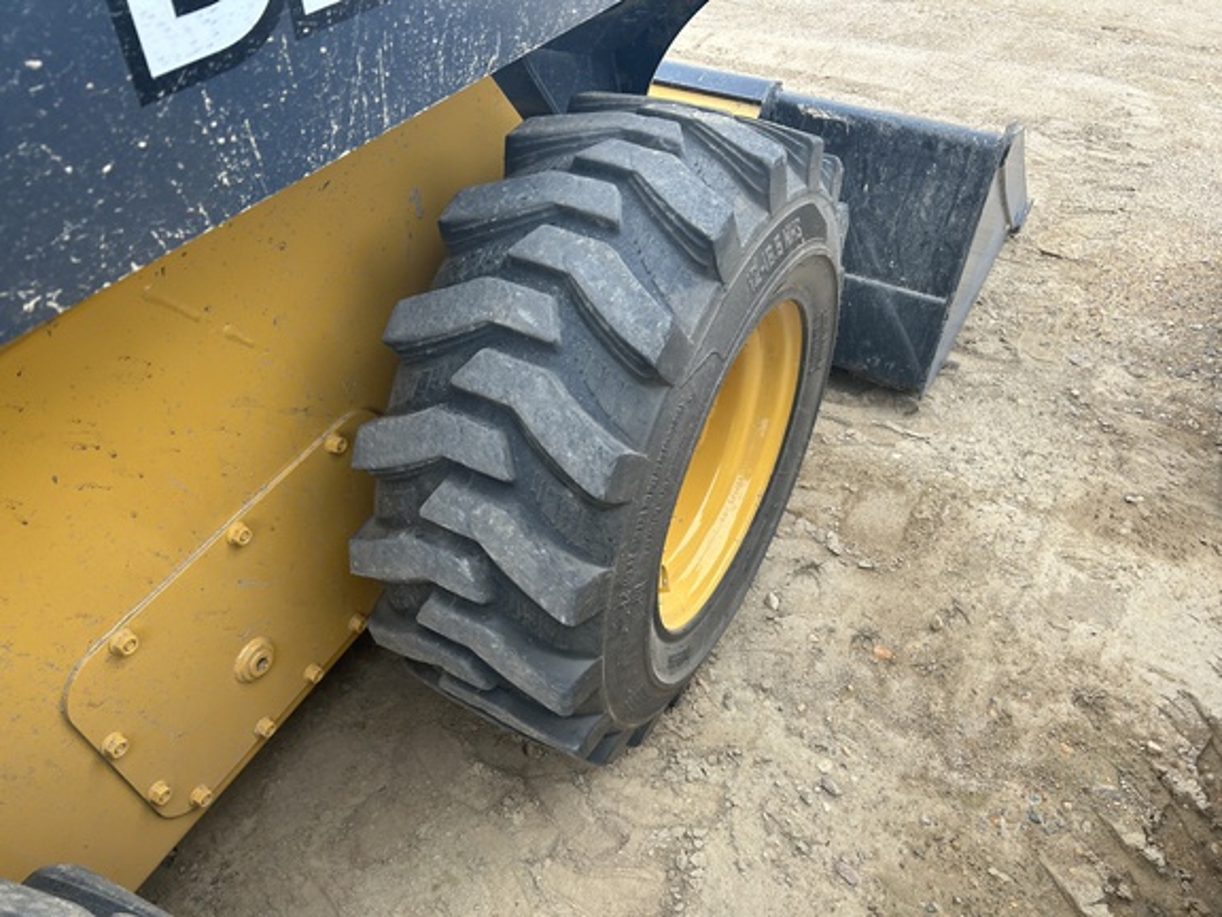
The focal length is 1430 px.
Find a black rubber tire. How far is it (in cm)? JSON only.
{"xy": [586, 408], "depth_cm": 145.6}
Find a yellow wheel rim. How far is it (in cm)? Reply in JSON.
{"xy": [730, 465], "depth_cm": 204.1}
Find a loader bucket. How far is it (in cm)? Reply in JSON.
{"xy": [898, 219], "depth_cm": 245.0}
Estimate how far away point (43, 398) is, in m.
1.309
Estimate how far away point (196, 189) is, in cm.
115.3
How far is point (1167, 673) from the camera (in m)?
2.068
